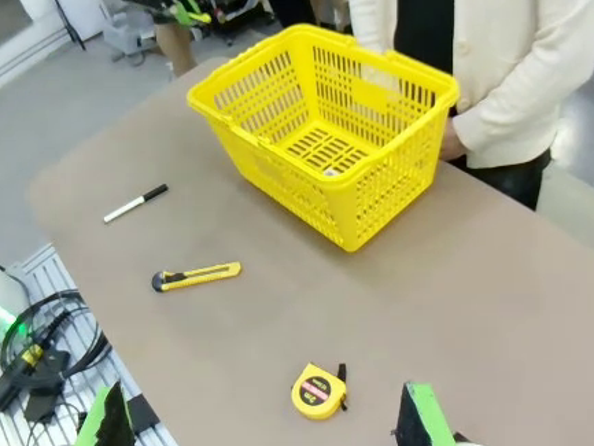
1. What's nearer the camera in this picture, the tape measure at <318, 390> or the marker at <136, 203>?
The tape measure
